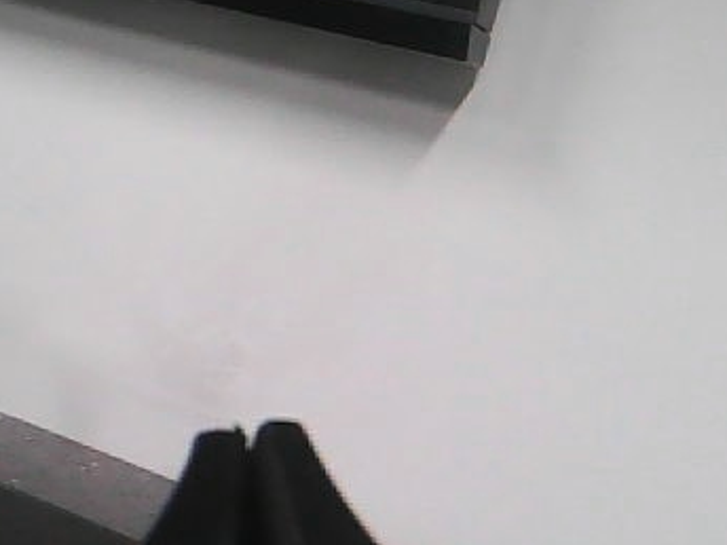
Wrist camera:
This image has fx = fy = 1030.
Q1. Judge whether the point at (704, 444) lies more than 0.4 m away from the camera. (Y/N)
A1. Y

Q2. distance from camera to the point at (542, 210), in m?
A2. approx. 0.602 m

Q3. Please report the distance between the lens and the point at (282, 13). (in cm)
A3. approx. 56.5 cm

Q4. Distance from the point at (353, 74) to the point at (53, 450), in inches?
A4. approx. 12.6 in

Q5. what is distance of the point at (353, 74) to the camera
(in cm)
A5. approx. 62.3 cm

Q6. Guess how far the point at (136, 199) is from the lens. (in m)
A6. approx. 0.673 m

